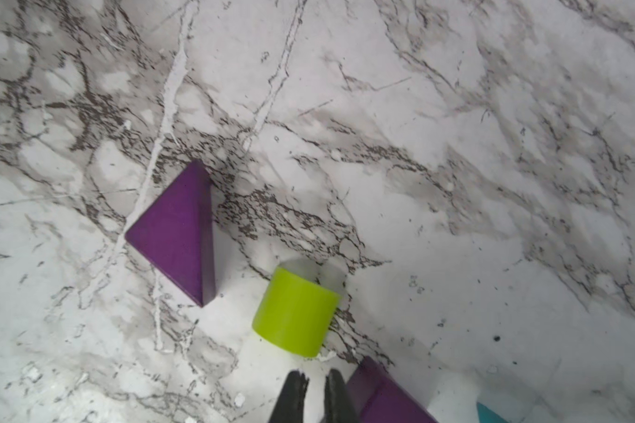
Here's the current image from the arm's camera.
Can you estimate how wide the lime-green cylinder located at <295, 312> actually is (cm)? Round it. 3 cm
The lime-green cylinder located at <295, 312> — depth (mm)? 139 mm
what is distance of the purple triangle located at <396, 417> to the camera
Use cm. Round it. 13 cm
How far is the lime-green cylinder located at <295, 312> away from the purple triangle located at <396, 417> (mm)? 58 mm
